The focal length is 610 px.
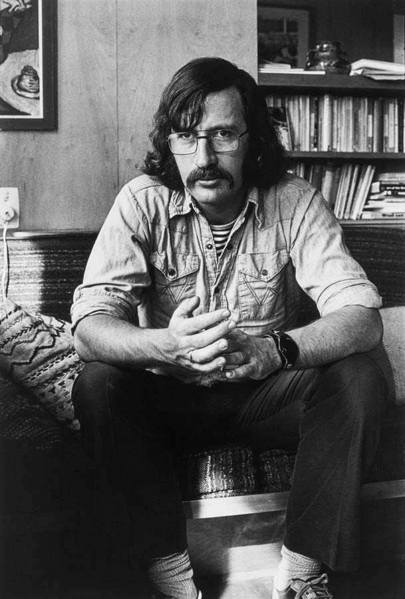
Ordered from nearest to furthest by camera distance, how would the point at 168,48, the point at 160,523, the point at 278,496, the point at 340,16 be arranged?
the point at 160,523 < the point at 278,496 < the point at 168,48 < the point at 340,16

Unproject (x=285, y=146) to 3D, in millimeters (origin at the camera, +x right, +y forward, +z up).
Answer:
(285, 2098, 525)

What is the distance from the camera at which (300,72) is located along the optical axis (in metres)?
2.08

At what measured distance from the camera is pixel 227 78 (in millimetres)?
1401

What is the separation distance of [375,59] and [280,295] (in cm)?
147

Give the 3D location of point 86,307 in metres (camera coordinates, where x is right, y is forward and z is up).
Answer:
(-0.24, 1.26, -0.02)

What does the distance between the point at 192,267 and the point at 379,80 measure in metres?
1.17

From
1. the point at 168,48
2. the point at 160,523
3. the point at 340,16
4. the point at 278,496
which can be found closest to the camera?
the point at 160,523

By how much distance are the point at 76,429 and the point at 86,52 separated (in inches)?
45.4

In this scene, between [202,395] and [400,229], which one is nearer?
[202,395]

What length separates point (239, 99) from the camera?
1.41 meters

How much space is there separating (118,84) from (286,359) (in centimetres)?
114

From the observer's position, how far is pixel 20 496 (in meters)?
1.27

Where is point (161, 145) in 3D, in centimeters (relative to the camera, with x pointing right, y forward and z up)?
(-10, 149, 37)

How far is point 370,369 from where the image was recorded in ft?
3.76

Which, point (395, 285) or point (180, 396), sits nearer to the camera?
point (180, 396)

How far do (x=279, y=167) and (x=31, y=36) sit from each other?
88 centimetres

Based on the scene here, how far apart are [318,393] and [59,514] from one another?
589mm

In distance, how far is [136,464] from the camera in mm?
1115

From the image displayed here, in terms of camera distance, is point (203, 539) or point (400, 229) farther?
point (400, 229)

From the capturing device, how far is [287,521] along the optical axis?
46.4 inches

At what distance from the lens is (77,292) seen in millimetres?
1313

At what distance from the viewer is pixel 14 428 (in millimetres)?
1284
